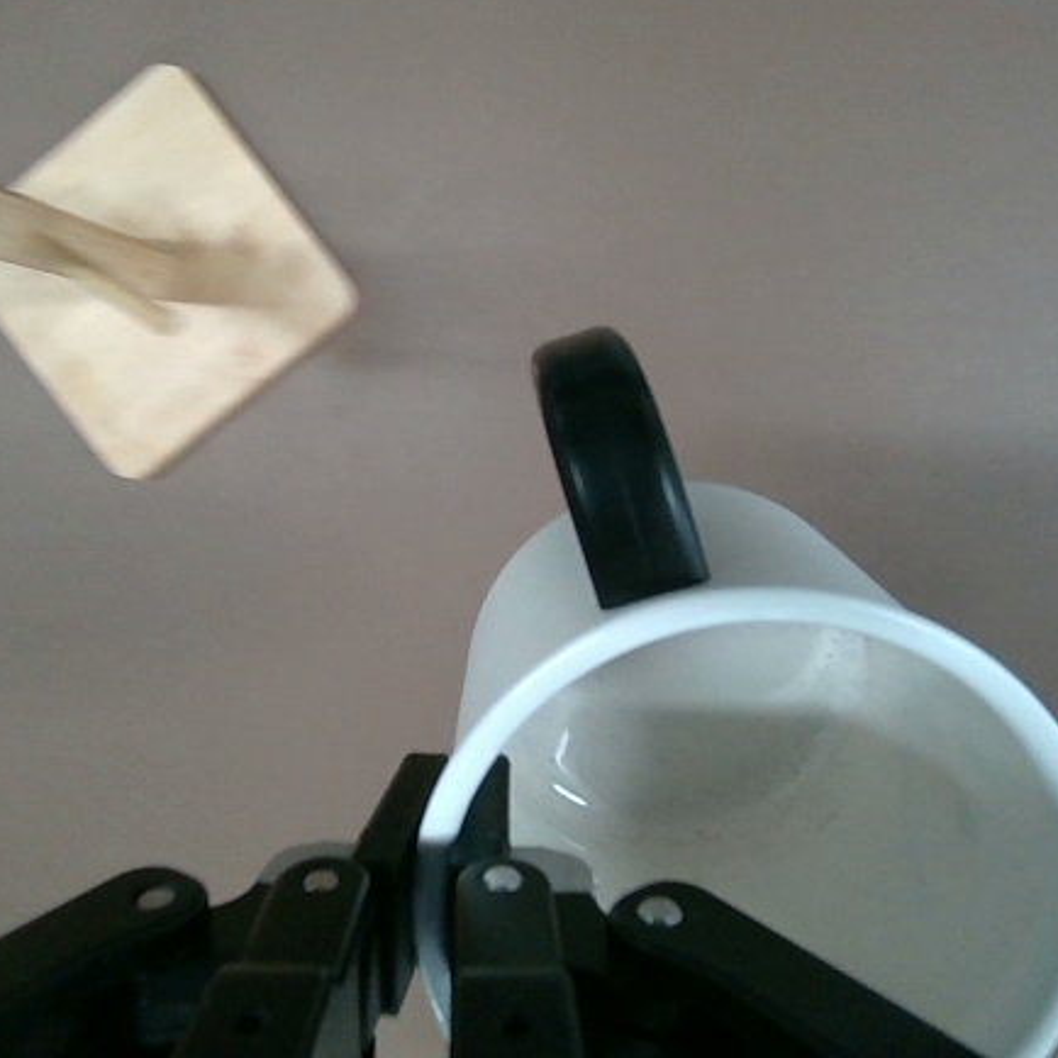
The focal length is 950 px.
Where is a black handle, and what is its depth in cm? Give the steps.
Location: (625, 491)
Edges: (576, 336), (655, 592)
Size in pixels = √((655 - 576)² + (592 - 336)²) = 268 px
Actual size ≈ 3.7 cm
Distance = focal length · actual size / size in pixels = 950 · 3.7 / 268 = 13.1 cm
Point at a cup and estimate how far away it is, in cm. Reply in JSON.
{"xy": [722, 715], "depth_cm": 20.3}
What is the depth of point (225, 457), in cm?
50.8
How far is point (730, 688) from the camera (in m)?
0.202
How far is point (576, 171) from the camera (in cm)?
48.7
